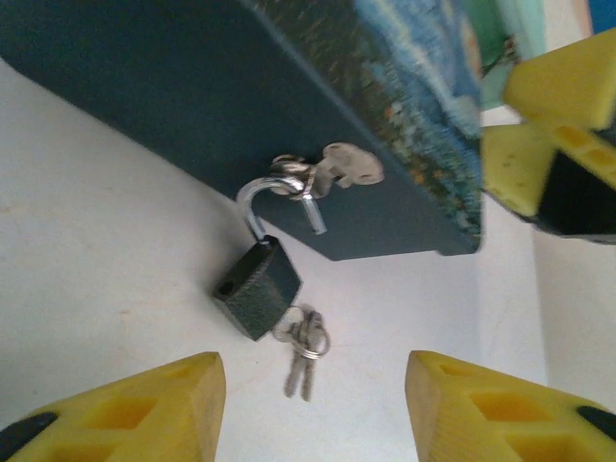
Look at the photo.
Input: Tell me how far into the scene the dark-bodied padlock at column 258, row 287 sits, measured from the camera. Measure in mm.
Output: Maybe 134 mm.
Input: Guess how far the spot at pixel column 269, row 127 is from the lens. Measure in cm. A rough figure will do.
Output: Maybe 10 cm.
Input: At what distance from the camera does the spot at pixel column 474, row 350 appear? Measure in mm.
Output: That's 353 mm.
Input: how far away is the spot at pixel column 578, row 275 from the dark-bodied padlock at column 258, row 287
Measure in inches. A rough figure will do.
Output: Around 29 in, point to point.
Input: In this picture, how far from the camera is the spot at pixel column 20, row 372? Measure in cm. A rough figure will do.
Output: I'd estimate 10 cm.
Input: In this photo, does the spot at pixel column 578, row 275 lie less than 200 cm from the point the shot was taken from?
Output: yep
